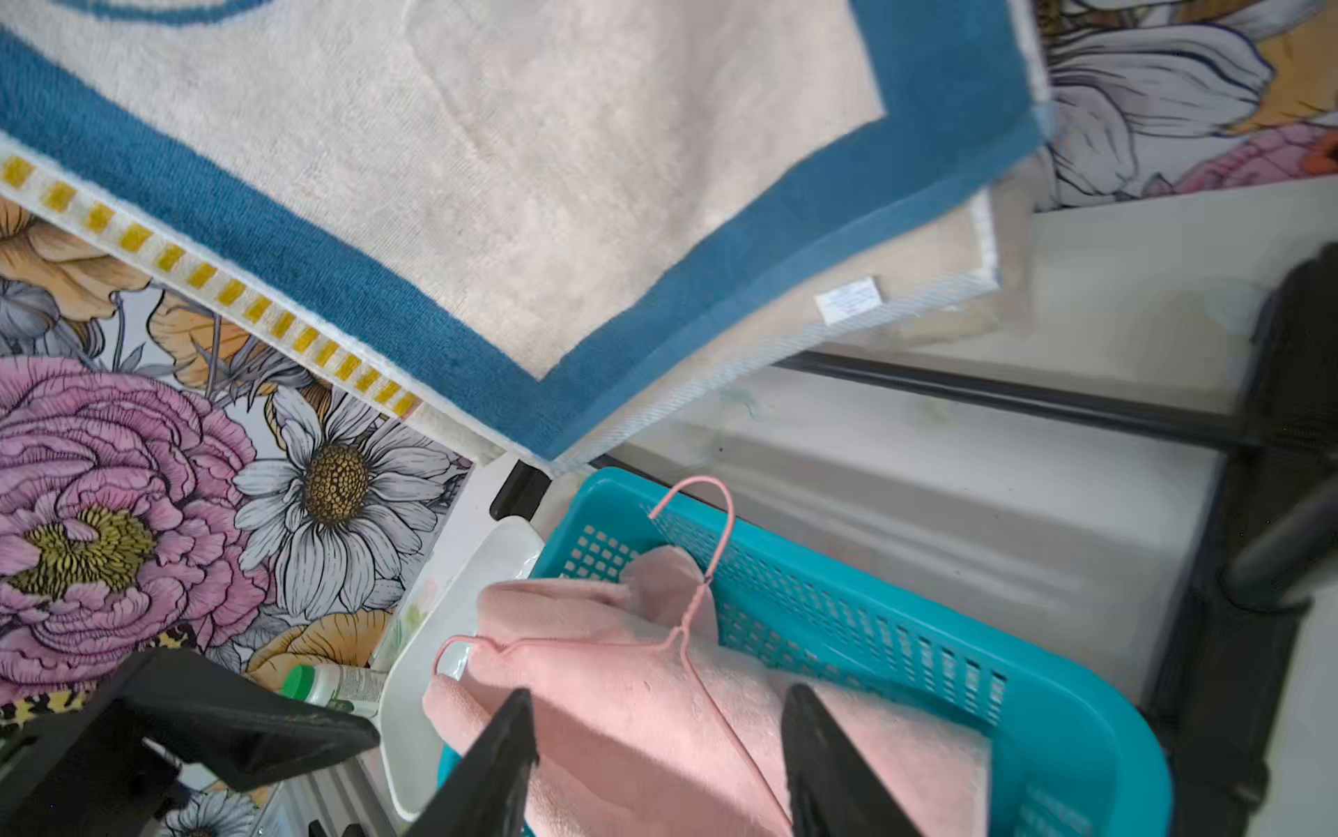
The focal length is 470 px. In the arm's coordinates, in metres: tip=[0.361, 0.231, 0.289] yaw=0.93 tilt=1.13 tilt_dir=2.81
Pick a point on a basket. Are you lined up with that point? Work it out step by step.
Basket: at (1080, 777)
Where the gripper would land if lowered vertically: (892, 747)
Offset right in the image ≈ 0.079 m
Offset up in the image ≈ -0.012 m
Image right, in the arm's axes = (cos(yaw), sin(yaw)) = (cos(0.93), sin(0.93)) = (0.598, 0.802)
Image up, in the arm's axes = (-sin(yaw), cos(yaw)) = (-0.802, 0.598)
Move = offset right × image right + offset up × image up = 0.079 × (0.598, 0.802) + (-0.012) × (-0.802, 0.598) = (0.057, 0.056) m
Goal = tip + move = (0.361, 0.231) + (0.057, 0.056) = (0.418, 0.287) m
Distance to move = √(0.057² + 0.056²) = 0.080 m
Lined up (within 0.02 m)? 0.080 ≥ 0.02, so no
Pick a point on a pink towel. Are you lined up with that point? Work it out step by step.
Pink towel: at (643, 768)
Where the gripper would land if lowered vertically: (892, 747)
Offset right in the image ≈ -0.152 m
Offset up in the image ≈ -0.010 m
Image right, in the arm's axes = (cos(yaw), sin(yaw)) = (cos(0.93), sin(0.93)) = (0.598, 0.802)
Image up, in the arm's axes = (-sin(yaw), cos(yaw)) = (-0.802, 0.598)
Move = offset right × image right + offset up × image up = -0.152 × (0.598, 0.802) + (-0.010) × (-0.802, 0.598) = (-0.083, -0.128) m
Goal = tip + move = (0.361, 0.231) + (-0.083, -0.128) = (0.278, 0.103) m
Distance to move = √((-0.083)² + (-0.128)²) = 0.153 m
Lined up (within 0.02 m)? 0.153 ≥ 0.02, so no
